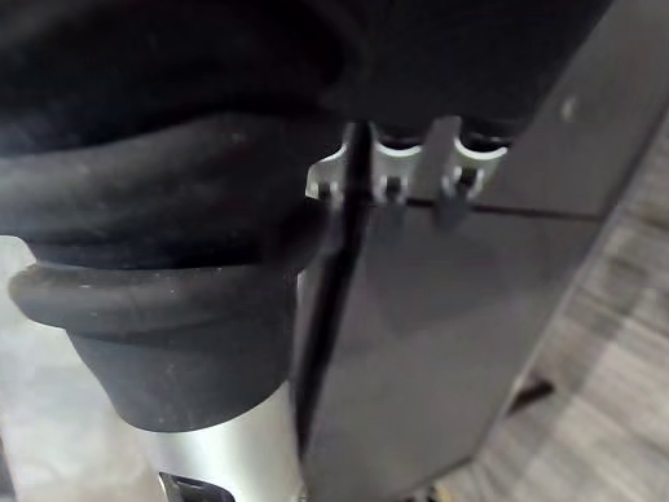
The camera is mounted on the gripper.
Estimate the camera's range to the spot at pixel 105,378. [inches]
2.8
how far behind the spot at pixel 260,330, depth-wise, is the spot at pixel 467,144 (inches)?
3.1
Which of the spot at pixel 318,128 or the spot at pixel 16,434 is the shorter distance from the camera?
spot at pixel 318,128
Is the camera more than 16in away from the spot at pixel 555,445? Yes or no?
Yes
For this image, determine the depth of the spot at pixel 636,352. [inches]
21.4
